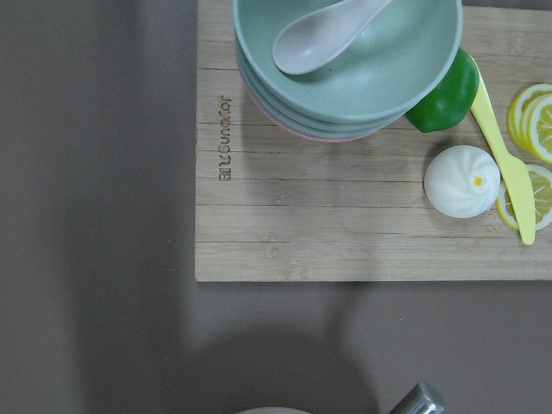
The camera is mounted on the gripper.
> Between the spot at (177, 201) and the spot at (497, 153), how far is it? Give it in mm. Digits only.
279
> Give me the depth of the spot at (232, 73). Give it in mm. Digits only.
330
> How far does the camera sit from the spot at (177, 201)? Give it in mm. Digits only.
344
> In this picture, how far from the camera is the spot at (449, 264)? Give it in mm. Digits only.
348
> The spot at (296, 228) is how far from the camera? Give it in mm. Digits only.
337
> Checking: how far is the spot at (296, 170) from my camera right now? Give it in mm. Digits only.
336
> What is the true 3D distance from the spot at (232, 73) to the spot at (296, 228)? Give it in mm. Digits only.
139
